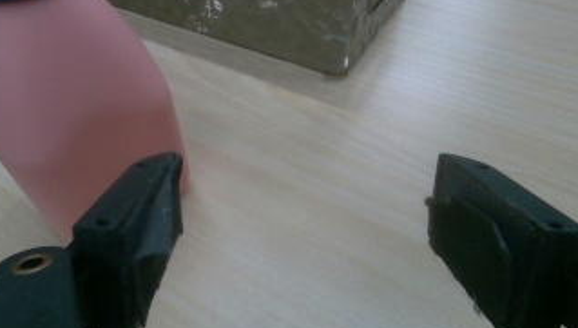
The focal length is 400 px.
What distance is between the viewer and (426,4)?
1.119ft

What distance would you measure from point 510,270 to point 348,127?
17.2cm

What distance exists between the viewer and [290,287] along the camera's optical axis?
17.4cm

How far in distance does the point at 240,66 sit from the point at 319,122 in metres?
0.077

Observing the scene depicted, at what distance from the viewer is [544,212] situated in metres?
0.072

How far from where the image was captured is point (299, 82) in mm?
266

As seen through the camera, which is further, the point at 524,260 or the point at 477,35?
the point at 477,35

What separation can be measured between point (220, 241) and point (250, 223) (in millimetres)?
17

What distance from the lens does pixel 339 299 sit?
171 millimetres

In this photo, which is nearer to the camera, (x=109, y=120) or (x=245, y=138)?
(x=109, y=120)

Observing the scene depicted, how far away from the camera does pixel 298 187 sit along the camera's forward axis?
20.9cm

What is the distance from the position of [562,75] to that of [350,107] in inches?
6.10

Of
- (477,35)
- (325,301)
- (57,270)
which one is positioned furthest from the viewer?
(477,35)

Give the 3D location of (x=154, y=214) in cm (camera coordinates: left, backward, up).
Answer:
(2.7, -7.7, -1.0)

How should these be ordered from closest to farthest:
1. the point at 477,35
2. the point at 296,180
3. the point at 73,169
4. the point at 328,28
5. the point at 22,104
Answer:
the point at 22,104 < the point at 73,169 < the point at 296,180 < the point at 328,28 < the point at 477,35

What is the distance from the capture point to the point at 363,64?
0.925 feet

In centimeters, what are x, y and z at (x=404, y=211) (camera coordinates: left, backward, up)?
(-5.8, -20.1, -2.3)

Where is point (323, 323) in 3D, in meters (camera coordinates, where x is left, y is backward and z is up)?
(-0.014, -0.164, -0.065)

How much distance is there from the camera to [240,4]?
0.849 ft

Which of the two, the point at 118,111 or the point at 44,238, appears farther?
the point at 44,238

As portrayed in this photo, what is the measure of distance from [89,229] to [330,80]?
0.224 m

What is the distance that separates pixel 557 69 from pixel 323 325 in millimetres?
249

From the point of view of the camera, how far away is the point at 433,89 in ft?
0.868
